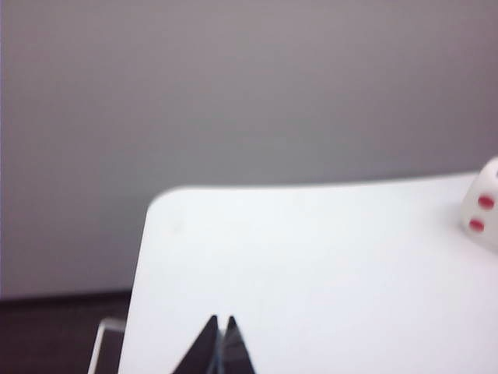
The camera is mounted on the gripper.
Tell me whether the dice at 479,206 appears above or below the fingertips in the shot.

Above

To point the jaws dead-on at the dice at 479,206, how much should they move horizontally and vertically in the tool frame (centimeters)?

Right 25.2 centimeters, then down 12.6 centimeters

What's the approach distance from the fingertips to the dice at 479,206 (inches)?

10.6 inches

